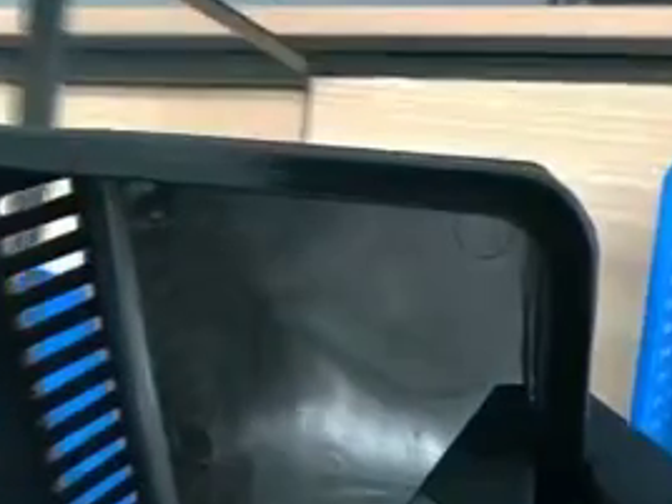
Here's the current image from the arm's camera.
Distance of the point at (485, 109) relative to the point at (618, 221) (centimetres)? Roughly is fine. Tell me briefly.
As the crow flies, the point at (618, 221) to the point at (485, 109) is 6 cm.
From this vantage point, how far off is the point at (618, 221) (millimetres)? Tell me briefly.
The camera is separated from the point at (618, 221) by 288 mm.
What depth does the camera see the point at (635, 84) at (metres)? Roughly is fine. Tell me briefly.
Looking through the camera, the point at (635, 84) is about 0.30 m away.
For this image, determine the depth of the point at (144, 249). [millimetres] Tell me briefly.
The camera sees the point at (144, 249) at a depth of 152 mm.
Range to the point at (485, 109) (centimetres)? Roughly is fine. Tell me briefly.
The camera sees the point at (485, 109) at a depth of 30 cm.
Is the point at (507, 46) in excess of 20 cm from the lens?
yes
